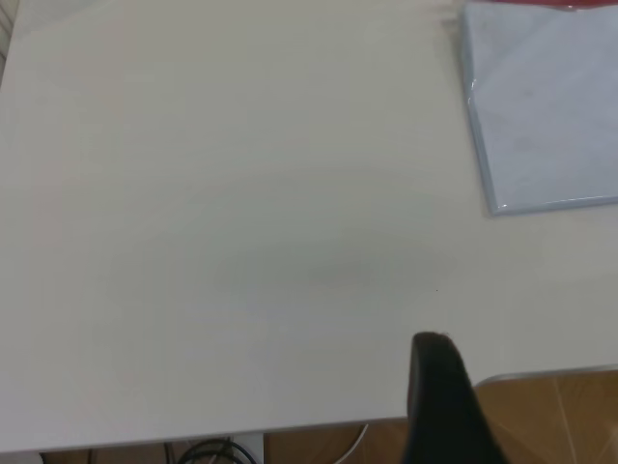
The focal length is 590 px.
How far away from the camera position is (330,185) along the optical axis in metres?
0.54

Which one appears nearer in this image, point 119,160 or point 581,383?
point 119,160

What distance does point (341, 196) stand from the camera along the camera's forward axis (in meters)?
0.53

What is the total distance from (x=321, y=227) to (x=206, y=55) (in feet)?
0.75

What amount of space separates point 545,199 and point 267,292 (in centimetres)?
25.1

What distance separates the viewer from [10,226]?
538 millimetres

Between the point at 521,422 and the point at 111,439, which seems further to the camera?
the point at 521,422

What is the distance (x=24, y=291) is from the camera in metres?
0.51

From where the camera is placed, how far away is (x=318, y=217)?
52.2cm

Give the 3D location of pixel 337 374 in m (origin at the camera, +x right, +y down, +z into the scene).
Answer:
(0.017, 0.107, 0.466)

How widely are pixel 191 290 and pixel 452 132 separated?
0.904 feet

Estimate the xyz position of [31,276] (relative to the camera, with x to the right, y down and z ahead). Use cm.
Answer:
(-24.5, 3.3, 51.6)

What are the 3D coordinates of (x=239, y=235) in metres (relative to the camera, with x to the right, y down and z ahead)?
(-0.067, -0.003, 0.520)

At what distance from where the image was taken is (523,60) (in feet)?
1.86

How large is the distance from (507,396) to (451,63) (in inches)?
32.68

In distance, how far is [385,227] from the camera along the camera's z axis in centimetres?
51.4

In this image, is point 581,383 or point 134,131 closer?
point 134,131

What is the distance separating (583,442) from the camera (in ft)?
3.79

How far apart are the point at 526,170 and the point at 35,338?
44.2 cm

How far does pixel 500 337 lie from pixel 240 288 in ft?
0.70

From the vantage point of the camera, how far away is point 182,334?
0.49 m
